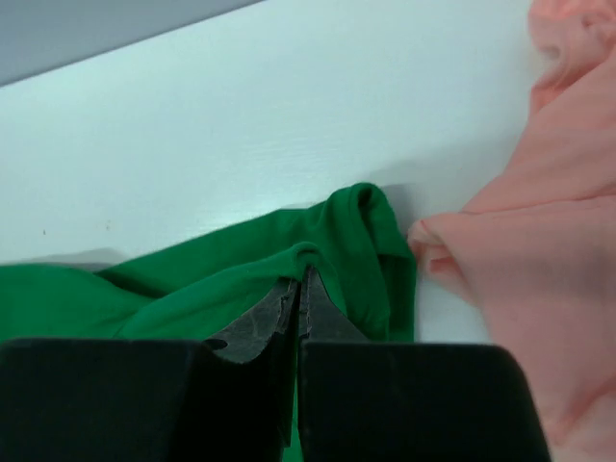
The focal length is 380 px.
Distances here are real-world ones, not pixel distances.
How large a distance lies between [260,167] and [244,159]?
0.014m

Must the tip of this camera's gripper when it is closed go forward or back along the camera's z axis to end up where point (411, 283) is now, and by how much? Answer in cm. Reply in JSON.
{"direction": "forward", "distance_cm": 6.1}

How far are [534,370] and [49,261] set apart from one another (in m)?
0.384

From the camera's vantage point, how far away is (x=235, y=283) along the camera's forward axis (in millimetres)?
238

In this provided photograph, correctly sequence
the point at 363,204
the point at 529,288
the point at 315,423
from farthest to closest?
the point at 363,204, the point at 529,288, the point at 315,423

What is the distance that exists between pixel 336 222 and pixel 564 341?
0.423ft

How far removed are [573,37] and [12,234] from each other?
1.506 feet

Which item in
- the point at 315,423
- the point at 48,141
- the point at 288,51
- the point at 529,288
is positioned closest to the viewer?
the point at 315,423

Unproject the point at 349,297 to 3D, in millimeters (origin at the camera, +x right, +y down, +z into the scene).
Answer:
(19, 39, 215)

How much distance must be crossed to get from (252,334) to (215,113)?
0.224 metres

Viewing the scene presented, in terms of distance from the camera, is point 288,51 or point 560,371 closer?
point 560,371

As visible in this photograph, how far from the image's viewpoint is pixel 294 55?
248mm

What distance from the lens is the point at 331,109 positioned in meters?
0.239

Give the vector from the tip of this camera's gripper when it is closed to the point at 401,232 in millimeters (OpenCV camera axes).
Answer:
(56, -16, 74)

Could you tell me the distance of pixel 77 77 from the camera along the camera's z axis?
12.70 inches

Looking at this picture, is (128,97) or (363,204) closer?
(363,204)

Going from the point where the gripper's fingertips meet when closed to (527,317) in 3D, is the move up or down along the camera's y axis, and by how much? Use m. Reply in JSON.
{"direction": "down", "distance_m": 0.025}

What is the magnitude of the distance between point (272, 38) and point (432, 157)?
0.443 feet

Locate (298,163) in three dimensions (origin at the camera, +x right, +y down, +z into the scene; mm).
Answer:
(-11, -43, 247)

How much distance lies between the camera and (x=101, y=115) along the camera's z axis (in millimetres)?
313

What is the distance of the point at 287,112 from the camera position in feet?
0.821

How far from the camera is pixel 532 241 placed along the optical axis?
0.174m

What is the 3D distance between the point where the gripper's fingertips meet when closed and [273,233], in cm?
10.2

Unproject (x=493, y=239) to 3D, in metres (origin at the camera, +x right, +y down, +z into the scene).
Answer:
(0.084, 0.005, 0.178)

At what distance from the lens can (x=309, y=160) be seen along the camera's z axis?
245 millimetres

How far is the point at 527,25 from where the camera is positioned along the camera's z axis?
0.197 meters

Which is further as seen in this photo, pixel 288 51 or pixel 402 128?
pixel 288 51
